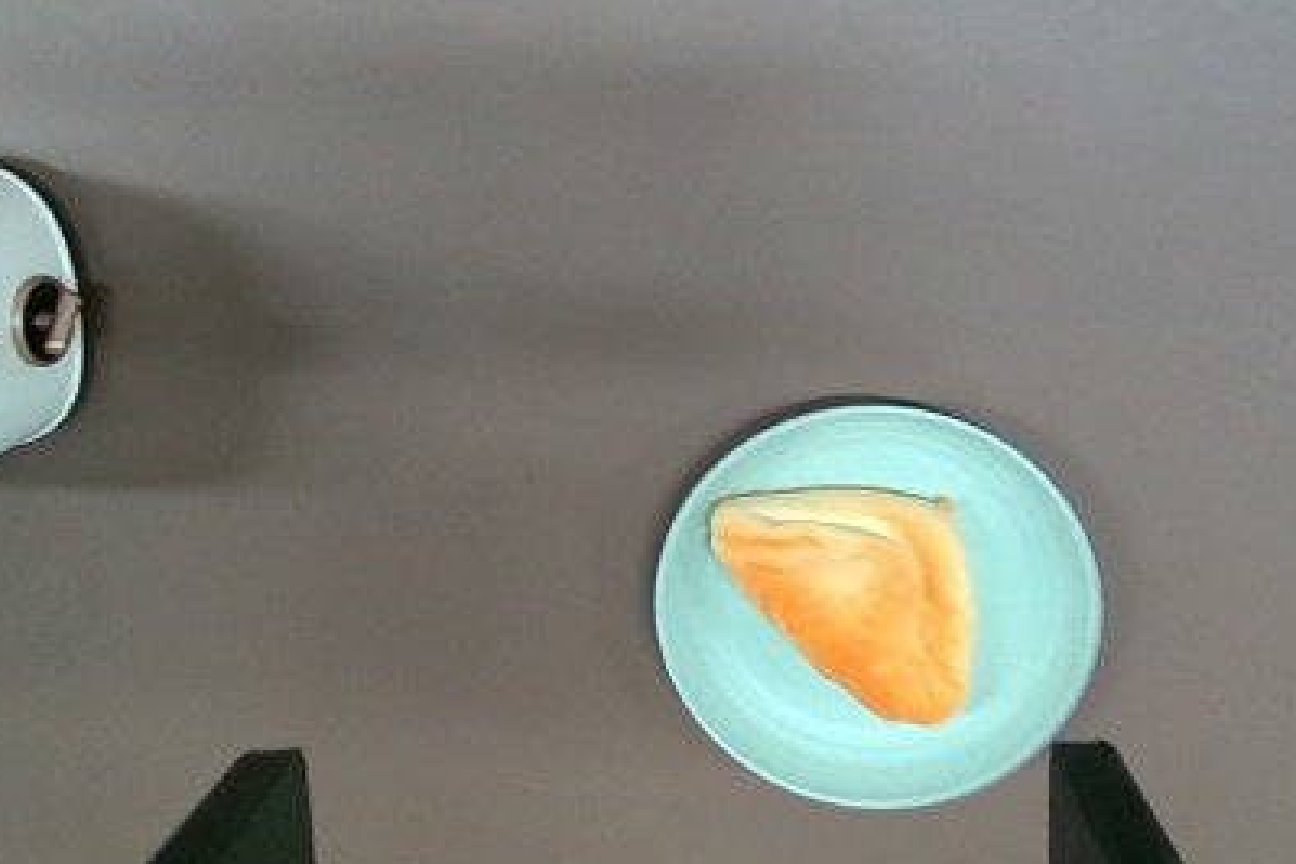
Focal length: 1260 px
Measured across, the plate comes to 20.2 centimetres.
